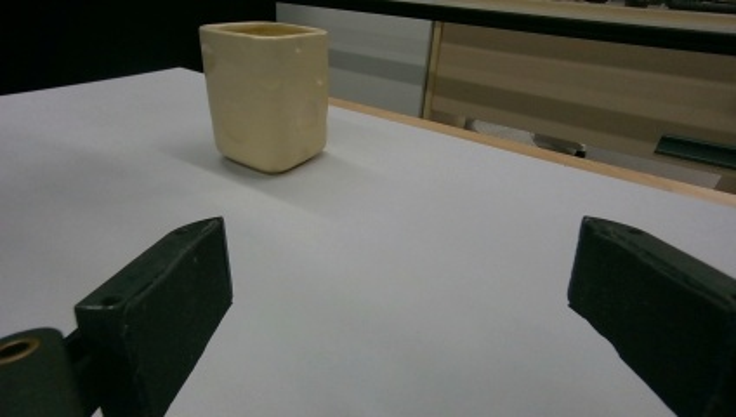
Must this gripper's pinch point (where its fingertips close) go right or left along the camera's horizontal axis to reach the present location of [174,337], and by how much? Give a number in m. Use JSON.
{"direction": "left", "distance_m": 0.045}

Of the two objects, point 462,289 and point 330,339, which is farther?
point 462,289

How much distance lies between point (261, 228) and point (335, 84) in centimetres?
153.3

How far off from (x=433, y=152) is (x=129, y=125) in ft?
1.059

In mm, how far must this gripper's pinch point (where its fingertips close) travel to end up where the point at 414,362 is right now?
89

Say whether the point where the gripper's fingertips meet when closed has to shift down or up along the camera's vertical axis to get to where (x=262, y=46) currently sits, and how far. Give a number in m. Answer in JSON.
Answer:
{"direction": "up", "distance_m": 0.119}

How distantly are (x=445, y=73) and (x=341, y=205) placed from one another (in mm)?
1315

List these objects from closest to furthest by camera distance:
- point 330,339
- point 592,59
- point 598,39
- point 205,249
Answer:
point 205,249
point 330,339
point 598,39
point 592,59

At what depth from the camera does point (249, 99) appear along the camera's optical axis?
28.5cm

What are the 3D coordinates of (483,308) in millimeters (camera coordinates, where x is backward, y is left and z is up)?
(-204, -63, -54)

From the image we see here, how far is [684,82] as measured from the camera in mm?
1087

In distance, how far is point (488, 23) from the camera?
1.015 m

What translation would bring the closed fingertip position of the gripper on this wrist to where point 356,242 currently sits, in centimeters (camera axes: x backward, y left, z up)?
(-13.7, 1.6, -1.6)

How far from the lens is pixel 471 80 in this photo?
141.5 cm

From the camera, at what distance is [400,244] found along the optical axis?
0.249 m

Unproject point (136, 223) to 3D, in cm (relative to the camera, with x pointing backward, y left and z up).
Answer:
(-25.1, 15.5, -1.0)

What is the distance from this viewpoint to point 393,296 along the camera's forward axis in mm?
208

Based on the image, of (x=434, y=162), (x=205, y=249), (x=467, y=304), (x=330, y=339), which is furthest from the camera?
(x=434, y=162)

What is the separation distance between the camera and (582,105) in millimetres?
1257

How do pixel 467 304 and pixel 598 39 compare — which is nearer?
pixel 467 304

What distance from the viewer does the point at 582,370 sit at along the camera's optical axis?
0.569 feet

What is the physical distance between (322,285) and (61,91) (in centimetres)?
50.5

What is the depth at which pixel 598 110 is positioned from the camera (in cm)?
124.0

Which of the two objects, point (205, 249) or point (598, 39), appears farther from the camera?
point (598, 39)

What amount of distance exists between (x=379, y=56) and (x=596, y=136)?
85.6 cm

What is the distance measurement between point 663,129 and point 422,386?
1.389 metres

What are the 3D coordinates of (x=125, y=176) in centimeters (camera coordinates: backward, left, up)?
(-30.6, 19.7, 2.6)
